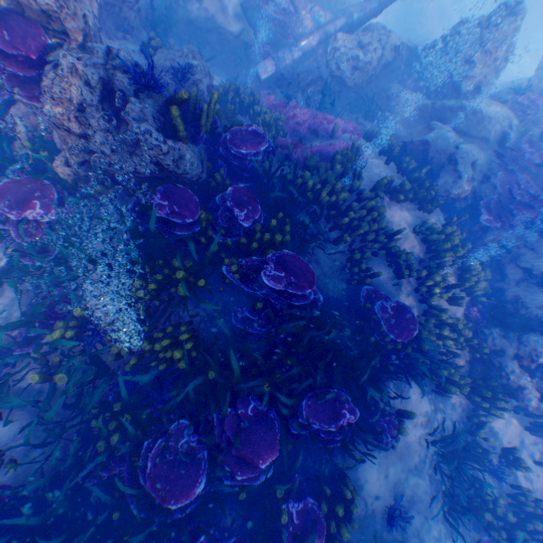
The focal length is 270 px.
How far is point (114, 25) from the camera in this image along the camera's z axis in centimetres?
784

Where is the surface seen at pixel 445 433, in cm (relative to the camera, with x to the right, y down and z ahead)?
(472, 438, 736)

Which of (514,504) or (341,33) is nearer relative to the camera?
(514,504)

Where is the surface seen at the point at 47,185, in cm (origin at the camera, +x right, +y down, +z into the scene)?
(-437, -169, 531)

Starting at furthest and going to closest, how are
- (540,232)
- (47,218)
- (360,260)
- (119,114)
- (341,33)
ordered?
(341,33), (540,232), (360,260), (47,218), (119,114)

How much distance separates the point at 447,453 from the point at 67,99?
11.3 m

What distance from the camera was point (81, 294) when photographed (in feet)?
17.5

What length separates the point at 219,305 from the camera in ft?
17.7

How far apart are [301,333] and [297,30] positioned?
12726 mm

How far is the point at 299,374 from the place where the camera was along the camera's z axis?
5359mm

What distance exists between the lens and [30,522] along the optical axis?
13.2 feet

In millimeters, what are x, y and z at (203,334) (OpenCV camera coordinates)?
(-1330, 1230, 5285)

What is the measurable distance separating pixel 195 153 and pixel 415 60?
13401 millimetres

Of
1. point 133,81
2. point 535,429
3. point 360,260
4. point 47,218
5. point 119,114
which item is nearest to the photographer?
point 133,81

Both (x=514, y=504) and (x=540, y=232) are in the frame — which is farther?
(x=540, y=232)

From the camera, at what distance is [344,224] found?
696 cm

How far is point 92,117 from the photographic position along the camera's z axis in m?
4.38

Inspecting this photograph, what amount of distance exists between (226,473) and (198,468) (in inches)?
20.5

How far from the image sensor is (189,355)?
16.1 feet

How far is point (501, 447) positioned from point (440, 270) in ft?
18.1

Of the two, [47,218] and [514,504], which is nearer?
[47,218]

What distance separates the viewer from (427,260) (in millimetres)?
7469

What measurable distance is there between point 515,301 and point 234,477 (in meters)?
9.42
